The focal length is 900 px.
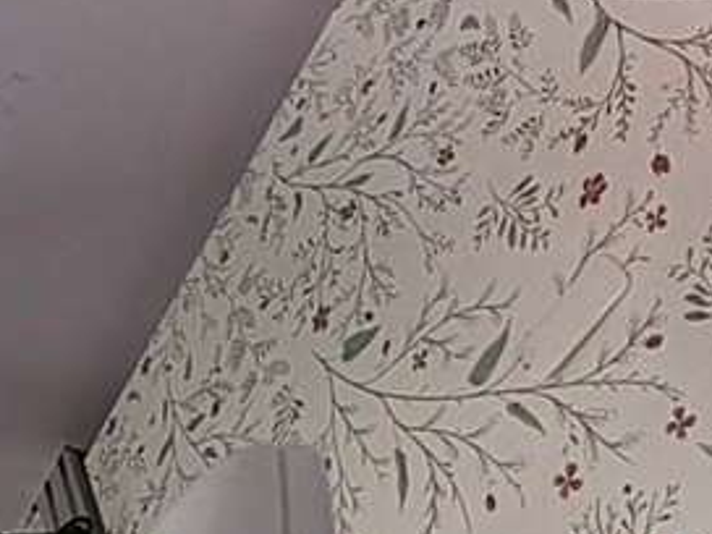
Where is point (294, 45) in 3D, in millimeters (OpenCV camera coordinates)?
(-54, -201, 800)

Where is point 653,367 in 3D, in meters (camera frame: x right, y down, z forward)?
(0.118, 0.040, 0.342)

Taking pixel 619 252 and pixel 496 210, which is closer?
pixel 619 252

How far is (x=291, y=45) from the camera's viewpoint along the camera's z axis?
0.798m

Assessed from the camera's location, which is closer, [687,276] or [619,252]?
[687,276]

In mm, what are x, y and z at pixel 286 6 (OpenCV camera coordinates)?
(-59, -235, 786)

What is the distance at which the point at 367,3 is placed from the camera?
0.693 meters

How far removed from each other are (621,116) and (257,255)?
33.0 cm

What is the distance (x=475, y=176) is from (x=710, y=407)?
0.702 feet

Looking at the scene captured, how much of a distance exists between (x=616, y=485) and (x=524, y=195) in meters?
0.168

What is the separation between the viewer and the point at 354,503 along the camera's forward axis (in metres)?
0.451

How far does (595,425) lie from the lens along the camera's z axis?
0.352 meters

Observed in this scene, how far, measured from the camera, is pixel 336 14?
73.5 cm

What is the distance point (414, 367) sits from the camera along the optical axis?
0.463 metres

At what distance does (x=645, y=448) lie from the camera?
12.93 inches

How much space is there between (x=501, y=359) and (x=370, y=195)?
18.8 cm

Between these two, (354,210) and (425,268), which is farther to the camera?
(354,210)

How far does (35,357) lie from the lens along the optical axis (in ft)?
2.550

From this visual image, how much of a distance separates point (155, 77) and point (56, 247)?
17.4 cm

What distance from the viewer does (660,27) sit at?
0.411 metres

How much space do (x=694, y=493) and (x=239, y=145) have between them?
1.911ft

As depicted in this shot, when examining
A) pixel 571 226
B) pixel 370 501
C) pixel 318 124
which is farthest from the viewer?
pixel 318 124

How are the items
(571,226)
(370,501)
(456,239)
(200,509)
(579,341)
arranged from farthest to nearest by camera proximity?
(456,239) > (370,501) > (571,226) > (579,341) > (200,509)
